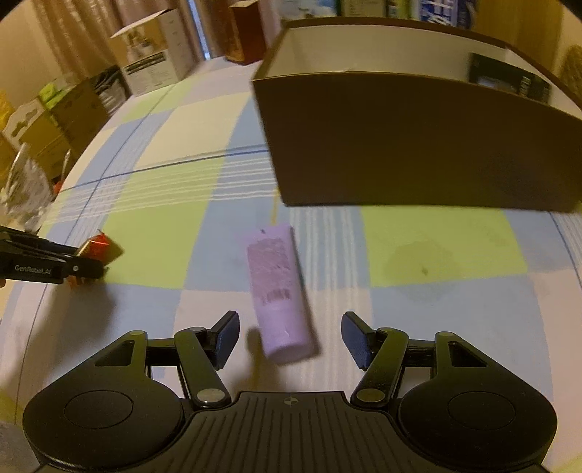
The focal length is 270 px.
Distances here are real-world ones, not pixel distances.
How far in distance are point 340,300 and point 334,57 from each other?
0.336 metres

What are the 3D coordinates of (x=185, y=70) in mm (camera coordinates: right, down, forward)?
(-252, -437, 513)

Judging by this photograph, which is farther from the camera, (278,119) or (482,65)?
(482,65)

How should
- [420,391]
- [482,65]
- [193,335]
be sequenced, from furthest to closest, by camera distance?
[482,65] → [193,335] → [420,391]

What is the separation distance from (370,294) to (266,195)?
0.443 feet

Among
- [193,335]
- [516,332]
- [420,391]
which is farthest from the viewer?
[516,332]

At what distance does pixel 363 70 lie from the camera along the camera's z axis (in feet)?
1.059

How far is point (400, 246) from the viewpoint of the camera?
0.203m

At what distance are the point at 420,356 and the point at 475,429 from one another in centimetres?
4.4

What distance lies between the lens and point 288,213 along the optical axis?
23.9 centimetres

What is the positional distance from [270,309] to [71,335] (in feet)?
0.716

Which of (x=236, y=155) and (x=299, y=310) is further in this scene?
(x=236, y=155)

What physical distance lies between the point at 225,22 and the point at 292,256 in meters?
0.539

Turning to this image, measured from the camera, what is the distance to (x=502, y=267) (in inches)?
6.90

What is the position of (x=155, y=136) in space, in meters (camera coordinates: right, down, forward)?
(-0.216, -0.185, 0.369)

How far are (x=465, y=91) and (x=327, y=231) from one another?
0.152m

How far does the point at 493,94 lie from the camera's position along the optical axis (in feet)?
0.388

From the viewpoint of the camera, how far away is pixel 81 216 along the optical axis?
0.981ft

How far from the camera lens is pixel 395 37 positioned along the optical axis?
0.268m

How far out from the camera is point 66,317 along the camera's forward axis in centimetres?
21.2

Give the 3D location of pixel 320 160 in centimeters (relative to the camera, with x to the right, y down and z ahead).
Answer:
(2.3, -6.8, 19.5)

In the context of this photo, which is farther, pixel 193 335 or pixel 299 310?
pixel 299 310

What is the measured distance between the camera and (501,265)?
0.177 m
